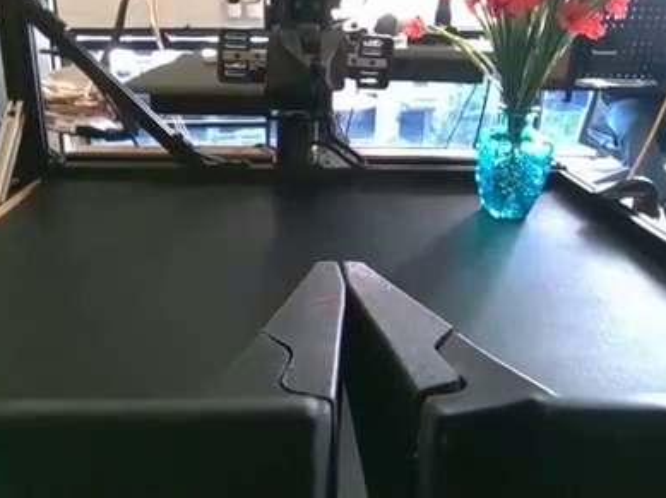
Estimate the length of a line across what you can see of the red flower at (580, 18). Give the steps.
True size ≈ 4.5 cm
Edges: (560, 12), (603, 26)
Size in the image = √((603 − 560)² + (26 − 12)²) = 45 px
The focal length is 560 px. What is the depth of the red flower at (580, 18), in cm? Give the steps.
Distance from the camera = focal length × true size ÷ size in the image = 560 × 4.5 ÷ 45 = 56.0 cm
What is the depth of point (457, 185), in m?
0.77
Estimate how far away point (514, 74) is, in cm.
60.1
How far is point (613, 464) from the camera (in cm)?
3.6
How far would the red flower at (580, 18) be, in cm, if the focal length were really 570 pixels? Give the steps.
Distance from the camera = focal length × true size ÷ size in the image = 570 × 4.5 ÷ 45 = 57.0 cm
